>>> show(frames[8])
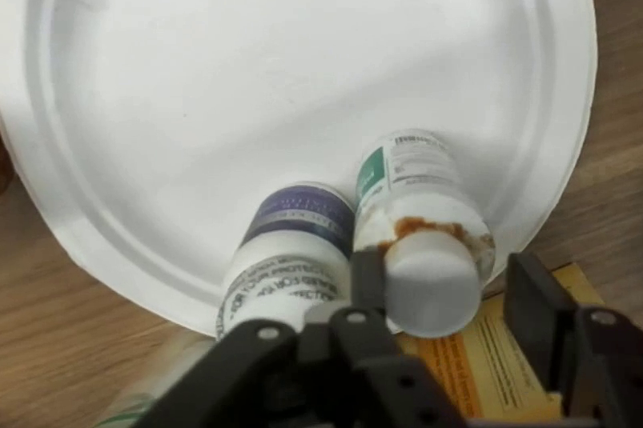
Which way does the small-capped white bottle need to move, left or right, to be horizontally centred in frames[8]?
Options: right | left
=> left
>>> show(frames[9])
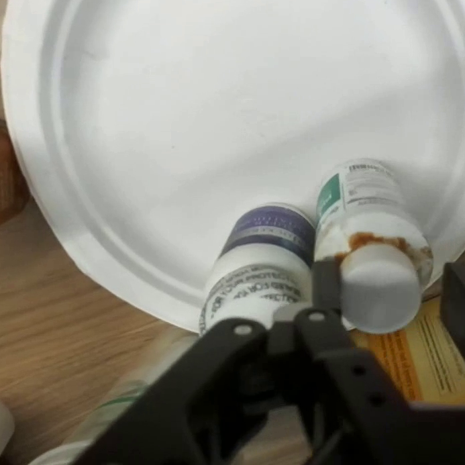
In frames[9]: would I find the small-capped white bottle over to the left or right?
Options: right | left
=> right
